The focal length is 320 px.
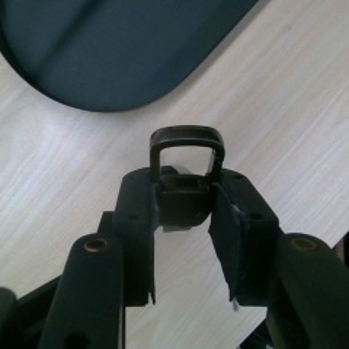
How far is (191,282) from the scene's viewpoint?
0.843 ft

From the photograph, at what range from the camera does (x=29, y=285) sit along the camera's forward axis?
0.24 metres

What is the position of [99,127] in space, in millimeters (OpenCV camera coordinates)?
(-56, -35, 230)

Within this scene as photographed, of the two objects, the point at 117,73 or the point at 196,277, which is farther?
the point at 196,277

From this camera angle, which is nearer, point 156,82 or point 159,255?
point 156,82

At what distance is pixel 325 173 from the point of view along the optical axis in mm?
258

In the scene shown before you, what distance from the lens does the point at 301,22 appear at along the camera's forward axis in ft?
0.79

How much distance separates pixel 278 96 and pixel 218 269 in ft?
0.47

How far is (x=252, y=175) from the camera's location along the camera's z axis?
0.25 meters

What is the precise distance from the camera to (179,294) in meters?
0.26

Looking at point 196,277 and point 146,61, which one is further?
point 196,277

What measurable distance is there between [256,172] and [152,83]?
0.346 ft

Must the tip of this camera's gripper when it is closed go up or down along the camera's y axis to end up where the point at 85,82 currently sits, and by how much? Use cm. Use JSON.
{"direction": "up", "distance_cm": 7.3}

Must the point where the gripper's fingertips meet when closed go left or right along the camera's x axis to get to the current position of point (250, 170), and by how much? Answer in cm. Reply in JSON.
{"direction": "right", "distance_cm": 5.7}

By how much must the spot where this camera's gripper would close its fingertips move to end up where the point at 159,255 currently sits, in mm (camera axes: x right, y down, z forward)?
(-15, 58, 137)

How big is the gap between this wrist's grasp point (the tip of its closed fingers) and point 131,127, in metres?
0.13

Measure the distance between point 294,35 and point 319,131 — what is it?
0.07 metres

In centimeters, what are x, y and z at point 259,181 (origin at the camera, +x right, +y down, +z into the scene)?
(6.6, 0.5, 25.2)

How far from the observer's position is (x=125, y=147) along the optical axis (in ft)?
0.77

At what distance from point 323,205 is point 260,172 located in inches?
2.36

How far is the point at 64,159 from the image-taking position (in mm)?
230

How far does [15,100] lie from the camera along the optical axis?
220 millimetres

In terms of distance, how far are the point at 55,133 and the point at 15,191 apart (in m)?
0.05

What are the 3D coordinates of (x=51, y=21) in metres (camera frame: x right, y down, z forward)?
(-0.086, -0.108, 0.213)

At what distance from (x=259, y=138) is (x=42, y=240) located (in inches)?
7.27
